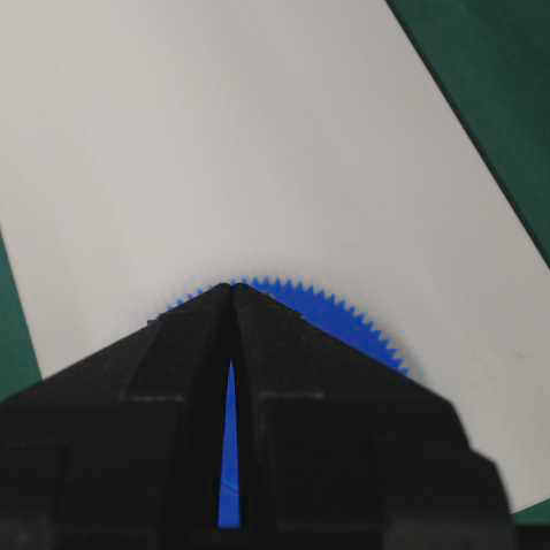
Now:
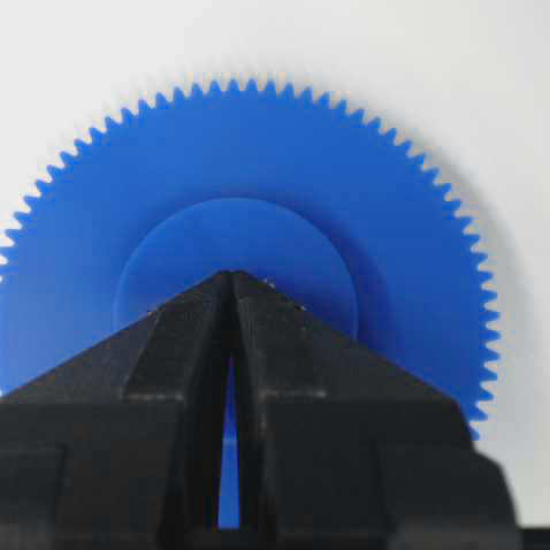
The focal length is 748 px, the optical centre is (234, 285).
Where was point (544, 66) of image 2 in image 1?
[402, 139]
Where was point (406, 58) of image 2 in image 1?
[330, 131]
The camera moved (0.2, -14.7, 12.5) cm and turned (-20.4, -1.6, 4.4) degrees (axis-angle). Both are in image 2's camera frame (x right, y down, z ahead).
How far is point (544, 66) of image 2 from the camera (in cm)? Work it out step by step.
Match in image 1: (402, 139)
Lens distortion: small
Corrected for the turn = (402, 139) rotated by (20.4, 1.6, -4.4) degrees = (427, -191)
Parallax in y = -191 - 66 = -257 px
Pixels from centre = -191 - 285 = -476 px
Depth = (focal length * move down - pixels from centre * move ahead) / parallax = (748 * (-14.7) - (-476) * 12.5) / (-257) = (-10995.6 - (-5950)) / (-257) = -5045.6 / (-257) = 19.6 cm
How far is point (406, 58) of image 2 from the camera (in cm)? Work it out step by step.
Match in image 1: (330, 131)
Lens distortion: small
Corrected for the turn = (330, 131) rotated by (20.4, 1.6, -4.4) degrees = (343, -194)
Parallax in y = -194 - 58 = -252 px
Pixels from centre = -194 - 285 = -479 px
Depth = (focal length * move down - pixels from centre * move ahead) / parallax = (748 * (-14.7) - (-479) * 12.5) / (-252) = (-10995.6 - (-5987.5)) / (-252) = -5008.1 / (-252) = 19.9 cm
